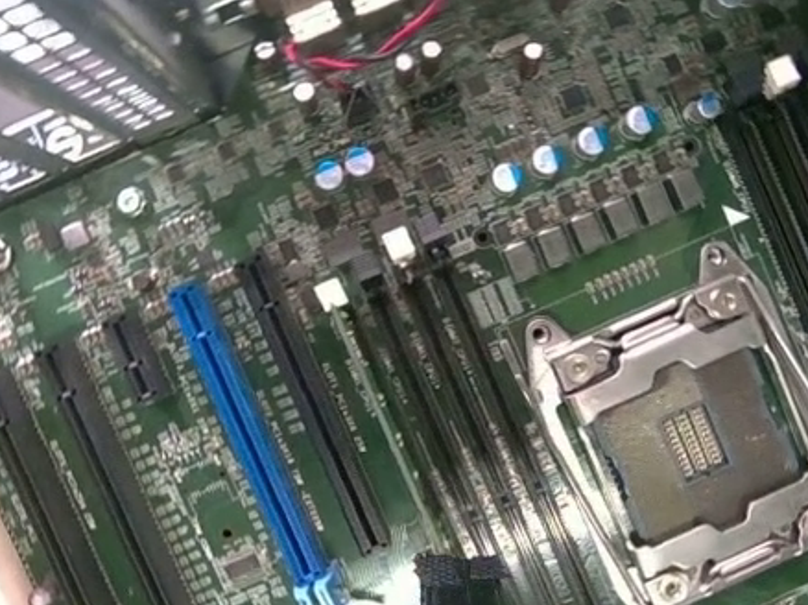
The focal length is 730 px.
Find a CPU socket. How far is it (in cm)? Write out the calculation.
Location: (711, 467)
Endpoints: (643, 311), (759, 570)
Apparent span = sqrt((759 - 643)**2 + (570 - 311)**2) = 284 px
Actual span ~ 8.3 cm
Distance from the camera = focal length * actual span / apparent span = 730 * 8.3 / 284 = 21.3 cm
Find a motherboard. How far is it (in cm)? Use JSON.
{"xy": [556, 312], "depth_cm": 21.2}
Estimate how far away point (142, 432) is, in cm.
21.0
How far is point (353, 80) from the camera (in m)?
0.21
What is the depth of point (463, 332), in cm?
20.6
